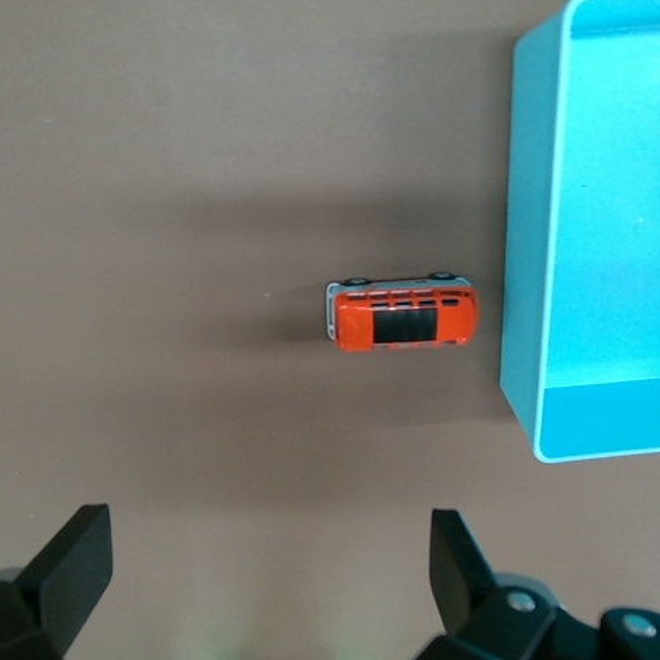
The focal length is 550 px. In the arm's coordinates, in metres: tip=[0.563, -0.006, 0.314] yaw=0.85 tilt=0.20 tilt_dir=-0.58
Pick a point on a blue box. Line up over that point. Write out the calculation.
Blue box: pixel (632, 321)
Where the gripper would land: (283, 278)
Offset right in the picture ~ 0.314 m
Offset up in the picture ~ -0.045 m
Picture right, in the arm's axes = (cos(yaw), sin(yaw)) = (cos(0.85), sin(0.85)) = (0.660, 0.751)
Picture up, in the arm's axes = (-sin(yaw), cos(yaw)) = (-0.751, 0.660)
Move = offset right * picture right + offset up * picture up = 0.314 * (0.660, 0.751) + (-0.045) * (-0.751, 0.660) = (0.241, 0.206) m
Target = tip + move = (0.563, -0.006) + (0.241, 0.206) = (0.804, 0.200) m
Distance to move = sqrt(0.241**2 + 0.206**2) = 0.317 m
Lined up already (within 0.02 m)? 0.317 >= 0.02, so no
